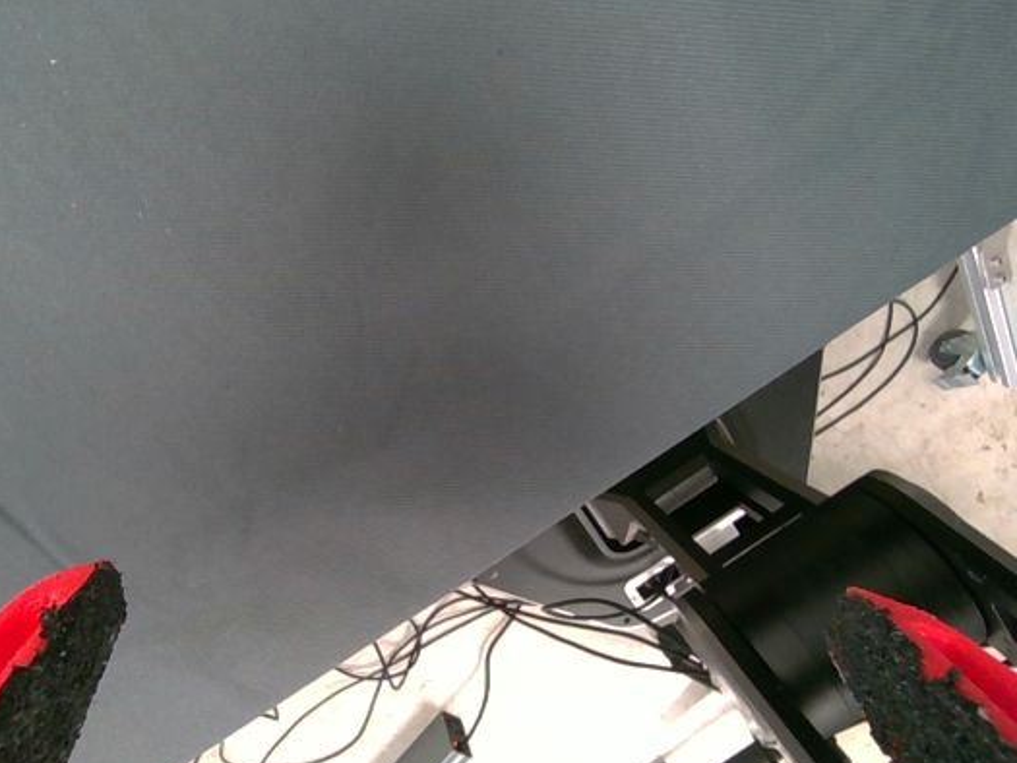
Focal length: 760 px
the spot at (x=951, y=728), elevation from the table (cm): 15.1
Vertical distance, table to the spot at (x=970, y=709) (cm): 15.2
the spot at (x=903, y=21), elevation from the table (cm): 0.0
